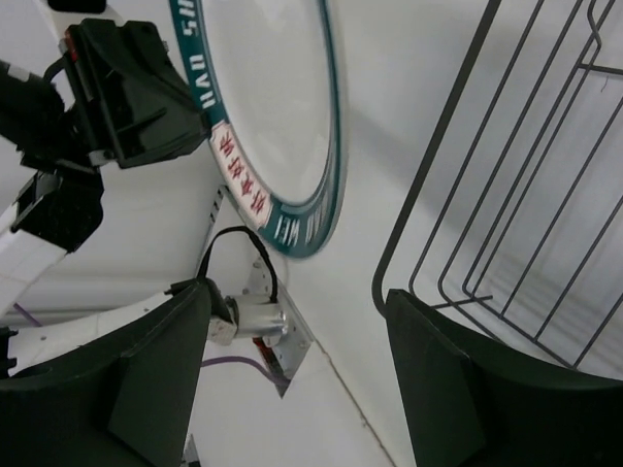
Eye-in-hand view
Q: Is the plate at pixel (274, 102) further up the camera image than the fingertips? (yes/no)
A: Yes.
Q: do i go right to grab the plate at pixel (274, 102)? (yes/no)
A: No.
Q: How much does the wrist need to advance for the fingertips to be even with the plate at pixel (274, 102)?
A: 11.1 cm forward.
